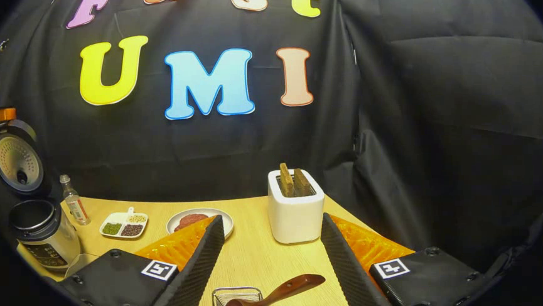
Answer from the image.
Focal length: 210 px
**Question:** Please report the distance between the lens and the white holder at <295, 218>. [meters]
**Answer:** about 0.431 meters

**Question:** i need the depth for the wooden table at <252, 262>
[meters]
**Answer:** about 0.405 meters

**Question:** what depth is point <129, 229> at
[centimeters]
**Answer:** about 46.2 centimeters

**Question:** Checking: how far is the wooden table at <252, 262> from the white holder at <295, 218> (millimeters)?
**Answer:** about 160 millimeters

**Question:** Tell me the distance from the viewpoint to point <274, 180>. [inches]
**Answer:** about 20.4 inches

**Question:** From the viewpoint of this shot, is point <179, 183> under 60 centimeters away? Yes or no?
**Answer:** no

